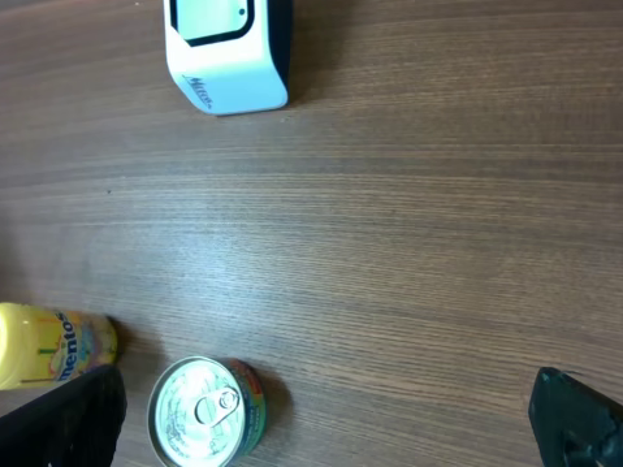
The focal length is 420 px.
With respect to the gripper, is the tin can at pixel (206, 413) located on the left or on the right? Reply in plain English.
To line up with the tin can at pixel (206, 413), the gripper must shift left.
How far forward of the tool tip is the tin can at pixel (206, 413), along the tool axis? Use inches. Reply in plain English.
Ignoring sideways offset, the tin can at pixel (206, 413) is ahead of the fingertips along the gripper's pointing direction by 5.1 inches.
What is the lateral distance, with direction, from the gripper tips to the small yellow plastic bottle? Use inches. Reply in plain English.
The sideways correction needed to align the end effector with the small yellow plastic bottle is 7.8 inches left.
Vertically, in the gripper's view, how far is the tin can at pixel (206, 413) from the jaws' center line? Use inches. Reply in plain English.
The up/down move of the end effector in its own frame that lines it up with the tin can at pixel (206, 413) is 6.0 inches down.
